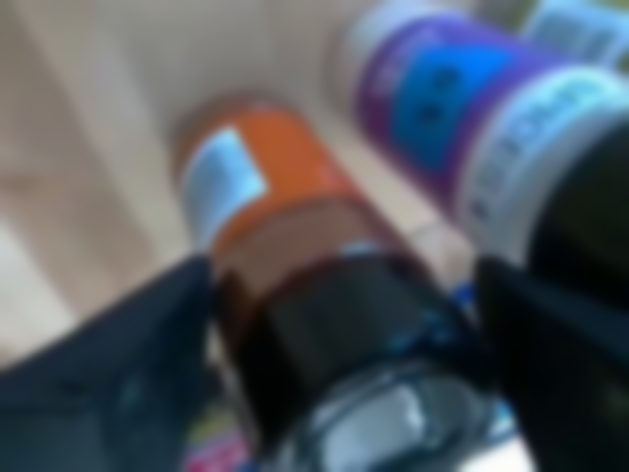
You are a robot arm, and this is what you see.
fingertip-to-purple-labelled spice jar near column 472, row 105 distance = 5.1 cm
